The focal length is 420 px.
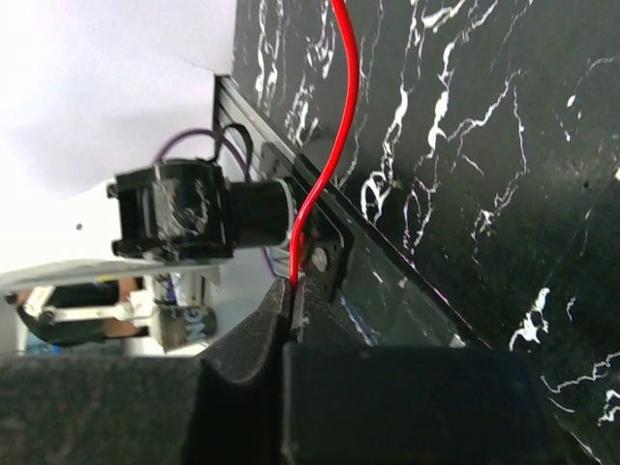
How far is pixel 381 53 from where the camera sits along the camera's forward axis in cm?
26.2

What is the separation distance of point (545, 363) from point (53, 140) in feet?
2.054

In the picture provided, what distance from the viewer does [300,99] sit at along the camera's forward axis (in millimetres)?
377

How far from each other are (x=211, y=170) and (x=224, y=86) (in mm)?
325

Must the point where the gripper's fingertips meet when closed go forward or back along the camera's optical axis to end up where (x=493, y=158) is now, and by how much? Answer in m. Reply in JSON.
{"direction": "forward", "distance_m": 0.042}

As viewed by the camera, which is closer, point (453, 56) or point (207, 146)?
point (453, 56)

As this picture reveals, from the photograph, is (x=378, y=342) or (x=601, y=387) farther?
(x=378, y=342)

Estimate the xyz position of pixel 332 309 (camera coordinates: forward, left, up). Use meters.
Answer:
(0.349, -0.019, -0.064)

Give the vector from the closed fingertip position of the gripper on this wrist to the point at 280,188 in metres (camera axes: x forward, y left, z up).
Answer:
(0.230, 0.021, 0.059)

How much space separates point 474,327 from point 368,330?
105mm

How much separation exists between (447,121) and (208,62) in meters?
0.476

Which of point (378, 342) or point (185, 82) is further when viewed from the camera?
point (185, 82)

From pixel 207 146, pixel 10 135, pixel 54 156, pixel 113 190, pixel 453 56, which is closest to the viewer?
pixel 453 56

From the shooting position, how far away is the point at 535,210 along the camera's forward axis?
0.569ft

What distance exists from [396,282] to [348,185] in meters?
0.084

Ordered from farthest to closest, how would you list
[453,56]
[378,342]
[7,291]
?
[7,291] → [378,342] → [453,56]

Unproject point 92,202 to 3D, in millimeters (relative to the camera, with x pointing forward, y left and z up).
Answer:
(333, 172, 23)

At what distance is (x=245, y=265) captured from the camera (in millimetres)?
581

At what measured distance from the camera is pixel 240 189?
36.6cm

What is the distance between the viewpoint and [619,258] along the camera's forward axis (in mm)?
145

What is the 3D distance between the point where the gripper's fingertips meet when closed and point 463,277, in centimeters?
10.6

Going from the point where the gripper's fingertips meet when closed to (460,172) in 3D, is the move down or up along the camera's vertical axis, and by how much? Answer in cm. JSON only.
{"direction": "up", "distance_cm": 4.9}

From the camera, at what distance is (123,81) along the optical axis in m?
0.568

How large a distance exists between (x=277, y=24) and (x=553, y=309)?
36.5 centimetres

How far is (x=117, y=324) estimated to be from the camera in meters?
1.260

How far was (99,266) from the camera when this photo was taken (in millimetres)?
349

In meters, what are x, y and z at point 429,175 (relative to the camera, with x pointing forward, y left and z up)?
(0.231, -0.066, 0.031)
